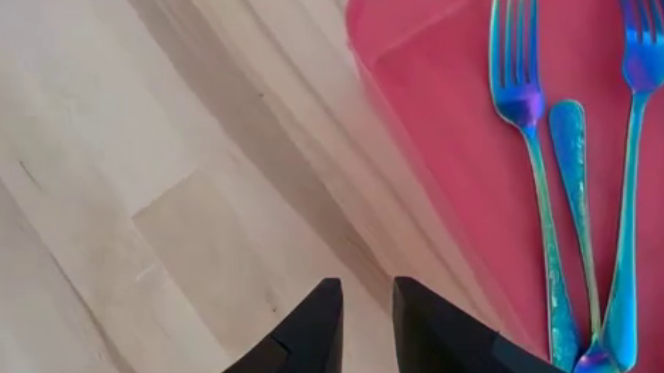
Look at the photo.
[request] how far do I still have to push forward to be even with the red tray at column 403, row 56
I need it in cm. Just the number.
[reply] 15.5
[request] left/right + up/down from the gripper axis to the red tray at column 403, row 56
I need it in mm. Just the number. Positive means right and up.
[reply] (+27, +50)
